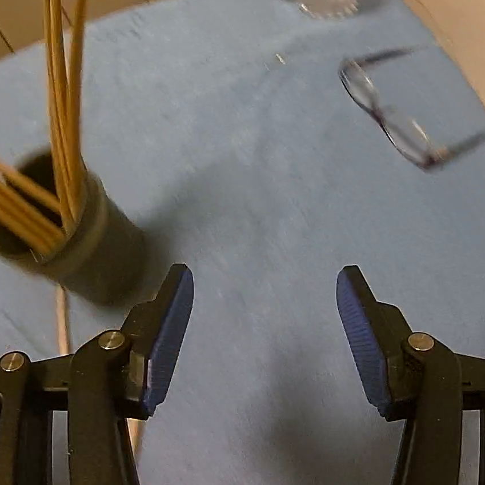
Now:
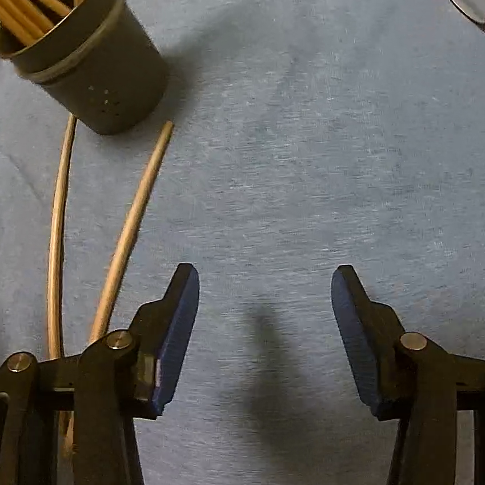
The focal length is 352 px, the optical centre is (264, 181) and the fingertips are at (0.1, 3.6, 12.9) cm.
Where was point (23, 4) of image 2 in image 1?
[13, 200]
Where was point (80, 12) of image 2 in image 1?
[76, 226]
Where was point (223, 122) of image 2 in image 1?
[204, 292]
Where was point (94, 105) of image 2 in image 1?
[89, 284]
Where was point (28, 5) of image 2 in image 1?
[19, 201]
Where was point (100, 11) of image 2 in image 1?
[91, 210]
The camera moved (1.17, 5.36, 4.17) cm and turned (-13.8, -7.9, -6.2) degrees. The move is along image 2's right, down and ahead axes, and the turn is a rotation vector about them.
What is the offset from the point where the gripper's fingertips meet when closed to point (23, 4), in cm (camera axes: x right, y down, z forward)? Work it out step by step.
Match in image 1: (13, 200)
Lens distortion: too large to triangulate
Estimated depth: about 15.5 cm
Right of the camera: about -14.6 cm
Down from the camera: about -10.7 cm
Offset = (right, down, depth) - fingertips = (-14.6, -10.7, 15.5) - (0.1, 3.6, 12.9) = (-14.7, -14.3, 2.6) cm
Between the fingers? no
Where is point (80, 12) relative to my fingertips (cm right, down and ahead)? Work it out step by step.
Match in image 1: (76, 226)
Lens distortion: too large to triangulate
Estimated depth: about 14.0 cm
Right of the camera: about -8.9 cm
Down from the camera: about -8.2 cm
Offset = (right, down, depth) - fingertips = (-8.9, -8.2, 14.0) - (0.1, 3.6, 12.9) = (-9.0, -11.8, 1.1) cm
Between the fingers? no
